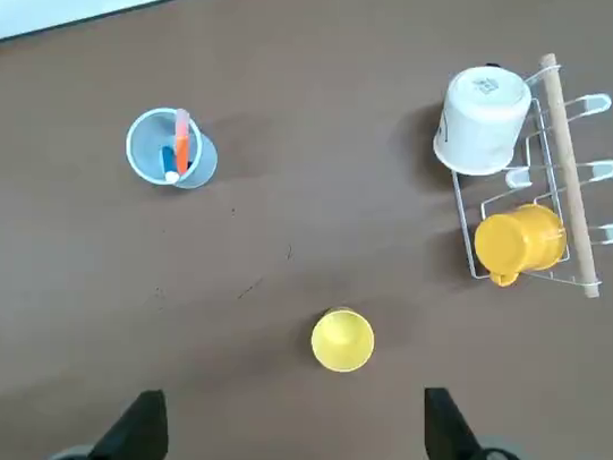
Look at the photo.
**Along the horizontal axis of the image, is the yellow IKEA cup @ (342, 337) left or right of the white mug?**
left

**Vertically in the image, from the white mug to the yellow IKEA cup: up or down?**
down

